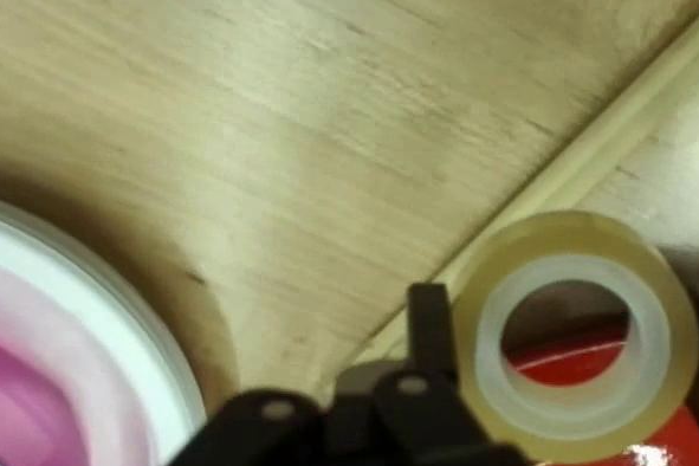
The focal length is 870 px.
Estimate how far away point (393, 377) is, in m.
0.126
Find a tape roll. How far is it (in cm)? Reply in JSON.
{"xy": [583, 421], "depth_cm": 16.7}
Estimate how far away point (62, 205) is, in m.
0.236
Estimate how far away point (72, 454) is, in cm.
24.1
